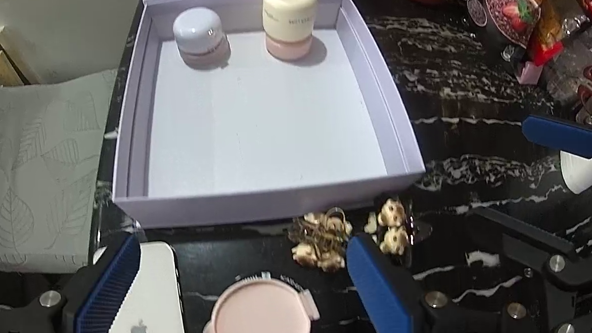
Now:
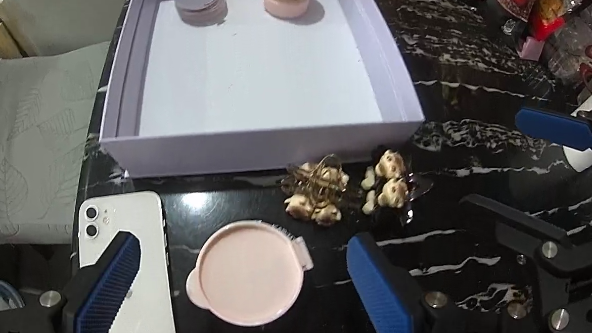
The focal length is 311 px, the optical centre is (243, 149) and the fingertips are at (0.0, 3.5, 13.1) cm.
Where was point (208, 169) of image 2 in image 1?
[217, 220]
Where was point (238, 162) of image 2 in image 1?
[247, 214]
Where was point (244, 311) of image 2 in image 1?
out of view
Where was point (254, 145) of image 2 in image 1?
[262, 202]
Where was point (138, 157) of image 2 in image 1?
[149, 212]
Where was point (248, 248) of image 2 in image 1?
[259, 303]
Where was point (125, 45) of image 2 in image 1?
[131, 92]
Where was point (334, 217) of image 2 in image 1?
[338, 265]
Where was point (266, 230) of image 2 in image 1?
[276, 285]
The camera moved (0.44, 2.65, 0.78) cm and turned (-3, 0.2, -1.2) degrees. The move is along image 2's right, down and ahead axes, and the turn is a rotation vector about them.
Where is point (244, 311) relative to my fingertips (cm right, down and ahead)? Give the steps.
Match in image 1: out of view, so can't triangulate
Depth ≈ 14.3 cm
Right of the camera ≈ 0.1 cm
Down from the camera ≈ 8.2 cm
Offset = (right, down, depth) - fingertips = (0.1, 8.2, 14.3) - (0.0, 3.5, 13.1) = (0.1, 4.7, 1.2) cm
Would closing now pinch that exact spot? no
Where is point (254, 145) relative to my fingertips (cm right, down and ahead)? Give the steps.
Match in image 1: (262, 202)
Lens distortion: small
Without the rotation = (262, 202) rotated by (3, -0.2, 1.2) degrees = (260, 186)
Parallax in y = 186 - 145 = 41 px
Pixels from centre = 186 - 149 = 37 px
Depth = (focal length × move down - pixels from centre × move ahead) / parallax = (311 × 2.65 - 37 × 0.78) / 41 = (824.15 - 28.86) / 41 = 795.29 / 41 = 19.4 cm
Right of the camera = (x - centre x) × depth / focal length = (254 - 243) × 19.4 / 311 = 0.7 cm
Down from the camera = (y - centre y) × depth / focal length = (145 - 149) × 19.4 / 311 = -0.2 cm
Offset = (right, down, depth) - fingertips = (0.7, -0.2, 19.4) - (0.0, 3.5, 13.1) = (0.7, -3.7, 6.3) cm
Would closing now pinch that exact spot? no
